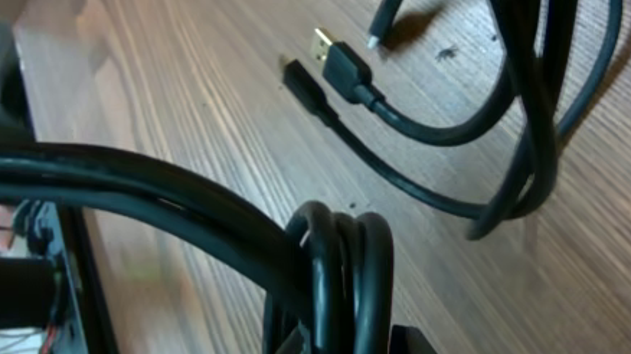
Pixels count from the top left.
Q: For this image, determine the depth of point <65, 251>. [cm] Roughly is fine. Return JSON.
A: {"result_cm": 45}
Q: How far do you reckon point <65, 251> is from point <225, 51>, in cm? Roughly is fine. Return JSON.
A: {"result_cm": 24}
Q: depth from camera for point <225, 51>
[cm] Roughly is fine. Return JSON.
A: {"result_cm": 39}
